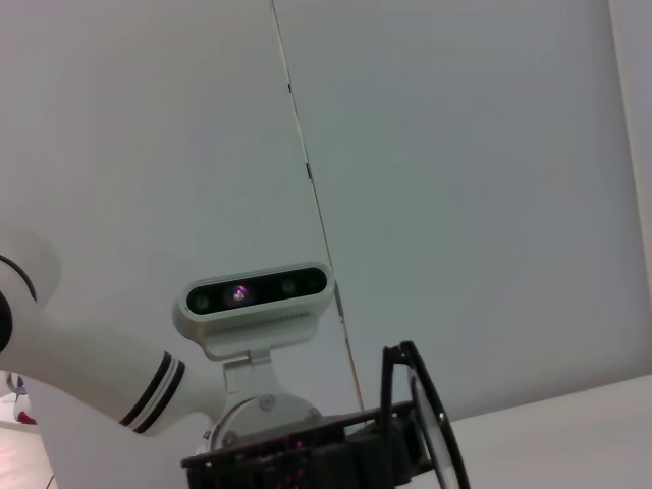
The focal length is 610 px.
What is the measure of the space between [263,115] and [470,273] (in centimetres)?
32.2

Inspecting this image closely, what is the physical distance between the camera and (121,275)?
75.3cm

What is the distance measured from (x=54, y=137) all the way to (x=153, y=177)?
11.9 centimetres

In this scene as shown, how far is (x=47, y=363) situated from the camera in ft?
1.247

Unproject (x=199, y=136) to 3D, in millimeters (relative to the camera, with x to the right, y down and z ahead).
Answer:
(-158, -130, 731)

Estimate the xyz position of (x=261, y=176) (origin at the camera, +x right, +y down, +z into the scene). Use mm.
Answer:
(-86, -84, 743)

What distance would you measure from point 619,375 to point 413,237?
33.0 cm

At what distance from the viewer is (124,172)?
2.403ft

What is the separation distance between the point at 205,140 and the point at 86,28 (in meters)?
0.178

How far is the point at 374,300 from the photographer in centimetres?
77.7

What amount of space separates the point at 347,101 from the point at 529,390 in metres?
0.437

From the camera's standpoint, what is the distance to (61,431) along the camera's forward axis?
2.491ft

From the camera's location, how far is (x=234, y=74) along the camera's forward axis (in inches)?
28.44

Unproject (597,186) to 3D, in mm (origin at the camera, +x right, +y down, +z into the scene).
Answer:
(328, -74, 773)

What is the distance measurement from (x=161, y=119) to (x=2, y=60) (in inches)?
7.29

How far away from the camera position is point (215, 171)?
0.739m

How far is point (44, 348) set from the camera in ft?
1.242

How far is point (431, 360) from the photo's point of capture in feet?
2.598
